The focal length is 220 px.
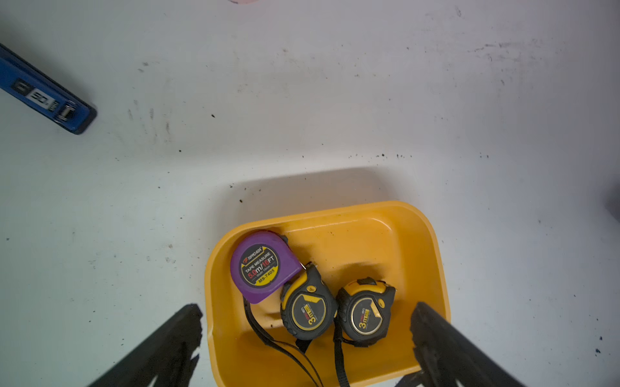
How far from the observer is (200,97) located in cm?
28.9

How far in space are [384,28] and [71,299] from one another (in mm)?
530

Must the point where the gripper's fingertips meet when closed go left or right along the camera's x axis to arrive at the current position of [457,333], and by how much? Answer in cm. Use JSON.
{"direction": "right", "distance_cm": 5.1}

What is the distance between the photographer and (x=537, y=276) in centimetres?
32.0

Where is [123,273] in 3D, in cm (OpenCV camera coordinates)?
(-21.5, 9.1, 25.5)

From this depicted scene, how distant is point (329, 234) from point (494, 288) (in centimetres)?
25.2

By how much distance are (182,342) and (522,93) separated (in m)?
0.525

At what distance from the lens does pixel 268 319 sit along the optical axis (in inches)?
10.48

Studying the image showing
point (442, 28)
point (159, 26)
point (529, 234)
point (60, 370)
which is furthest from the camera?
point (442, 28)

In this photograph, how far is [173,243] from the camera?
0.266 m

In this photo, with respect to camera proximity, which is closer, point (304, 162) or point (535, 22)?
point (304, 162)

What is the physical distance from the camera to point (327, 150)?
0.991 ft

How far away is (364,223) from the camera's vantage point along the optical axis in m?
0.295

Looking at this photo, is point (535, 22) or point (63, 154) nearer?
point (63, 154)

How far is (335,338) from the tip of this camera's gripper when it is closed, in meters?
0.190

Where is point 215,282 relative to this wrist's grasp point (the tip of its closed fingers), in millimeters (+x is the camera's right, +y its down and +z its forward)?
(-91, 35, 122)

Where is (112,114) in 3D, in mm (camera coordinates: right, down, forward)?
(-244, -91, 273)

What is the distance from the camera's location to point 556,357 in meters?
0.310

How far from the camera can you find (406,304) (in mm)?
281

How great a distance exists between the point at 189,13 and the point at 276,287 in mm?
360

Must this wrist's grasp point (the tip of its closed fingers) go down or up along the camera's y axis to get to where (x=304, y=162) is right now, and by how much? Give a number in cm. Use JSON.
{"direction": "up", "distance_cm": 8.7}

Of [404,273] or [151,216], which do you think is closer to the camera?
[151,216]

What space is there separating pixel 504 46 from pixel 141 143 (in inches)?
22.44

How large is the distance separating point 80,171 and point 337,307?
34.1 centimetres

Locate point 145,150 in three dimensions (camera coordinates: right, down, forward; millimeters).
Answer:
(-202, -48, 273)

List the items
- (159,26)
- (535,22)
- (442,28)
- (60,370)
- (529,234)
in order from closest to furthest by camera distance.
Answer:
(60,370) < (159,26) < (529,234) < (442,28) < (535,22)

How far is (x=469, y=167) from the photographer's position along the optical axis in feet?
1.069
